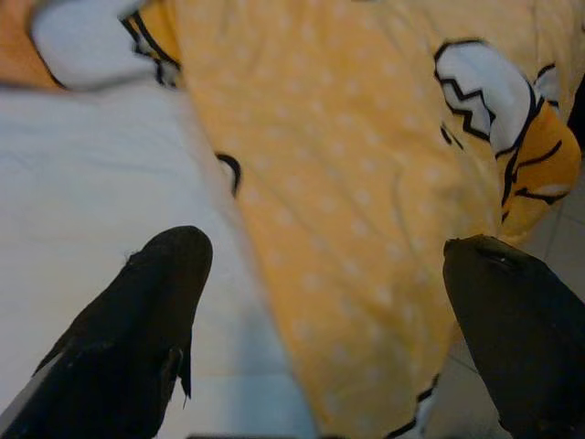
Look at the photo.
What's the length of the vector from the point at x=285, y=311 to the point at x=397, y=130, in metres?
0.16
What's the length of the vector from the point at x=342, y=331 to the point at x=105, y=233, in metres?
0.17
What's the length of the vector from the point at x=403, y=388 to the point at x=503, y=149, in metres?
0.24
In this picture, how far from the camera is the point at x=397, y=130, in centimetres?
28
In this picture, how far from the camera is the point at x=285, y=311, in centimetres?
23
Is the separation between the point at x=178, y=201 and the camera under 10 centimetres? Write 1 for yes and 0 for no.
0
